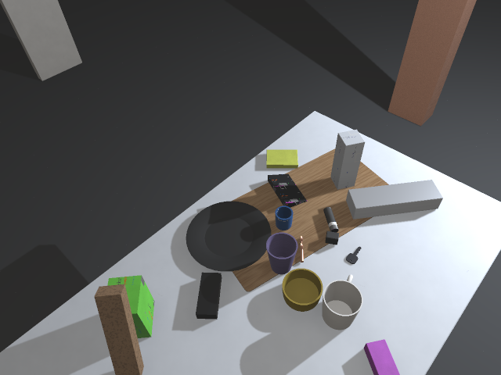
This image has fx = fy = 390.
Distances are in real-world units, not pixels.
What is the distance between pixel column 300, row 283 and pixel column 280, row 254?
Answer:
8.4 cm
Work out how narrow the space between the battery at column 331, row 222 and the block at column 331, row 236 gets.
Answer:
1.0 cm
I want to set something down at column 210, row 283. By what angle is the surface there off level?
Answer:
0 degrees
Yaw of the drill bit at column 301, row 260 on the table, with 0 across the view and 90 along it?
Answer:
86 degrees
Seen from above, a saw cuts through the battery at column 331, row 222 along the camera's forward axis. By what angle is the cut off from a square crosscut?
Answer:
83 degrees
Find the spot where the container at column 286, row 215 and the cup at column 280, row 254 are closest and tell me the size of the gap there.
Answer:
6.9 cm
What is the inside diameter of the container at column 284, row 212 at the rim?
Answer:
3.8 cm
